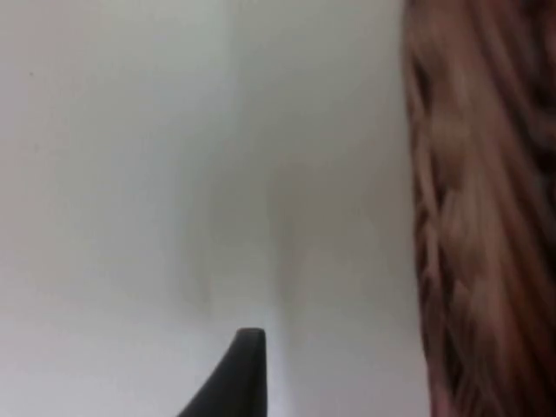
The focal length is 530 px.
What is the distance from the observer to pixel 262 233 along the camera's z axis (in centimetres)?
14.7

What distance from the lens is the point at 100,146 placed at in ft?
0.43

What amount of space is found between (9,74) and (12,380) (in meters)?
0.07

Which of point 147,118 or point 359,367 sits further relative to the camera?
point 359,367

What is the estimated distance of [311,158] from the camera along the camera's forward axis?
0.15m

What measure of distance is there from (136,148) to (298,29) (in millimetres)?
53

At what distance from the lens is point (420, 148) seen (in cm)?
14.9

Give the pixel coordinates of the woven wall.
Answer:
[487,218]

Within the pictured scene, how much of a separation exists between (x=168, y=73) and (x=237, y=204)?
0.04 metres

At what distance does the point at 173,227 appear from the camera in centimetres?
14.0

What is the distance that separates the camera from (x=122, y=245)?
13.7 cm

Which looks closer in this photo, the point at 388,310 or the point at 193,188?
the point at 193,188

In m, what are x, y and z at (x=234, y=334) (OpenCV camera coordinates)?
(-0.013, 0.032, 0.145)

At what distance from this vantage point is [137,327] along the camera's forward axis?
0.460 ft

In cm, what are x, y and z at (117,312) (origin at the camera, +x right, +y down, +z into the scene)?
(-4.2, 2.4, 13.8)

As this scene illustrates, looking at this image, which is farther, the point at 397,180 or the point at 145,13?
the point at 397,180

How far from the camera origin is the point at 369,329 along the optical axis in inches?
6.30

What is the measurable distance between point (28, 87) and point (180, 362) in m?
0.08
